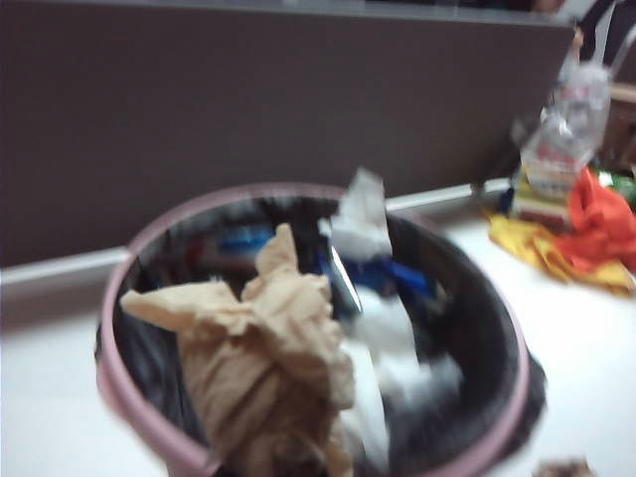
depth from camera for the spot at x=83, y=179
561 mm.

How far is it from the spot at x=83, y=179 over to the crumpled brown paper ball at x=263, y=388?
570 mm.

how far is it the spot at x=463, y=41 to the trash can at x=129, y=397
711 mm.

